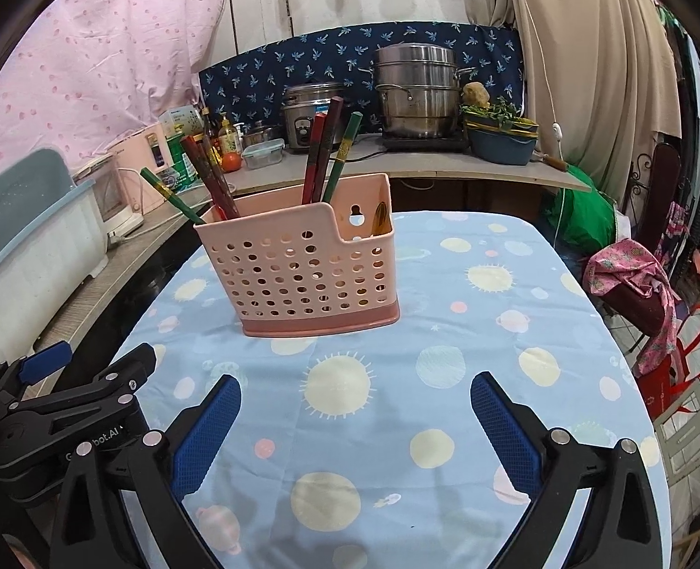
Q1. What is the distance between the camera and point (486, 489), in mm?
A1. About 151 mm

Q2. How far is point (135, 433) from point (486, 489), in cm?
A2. About 22.1 cm

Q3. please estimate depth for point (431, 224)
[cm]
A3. About 47.2 cm

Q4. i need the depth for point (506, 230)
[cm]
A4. About 43.8 cm

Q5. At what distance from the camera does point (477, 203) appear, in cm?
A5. About 79.9 cm

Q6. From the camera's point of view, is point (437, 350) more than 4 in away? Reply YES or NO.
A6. YES

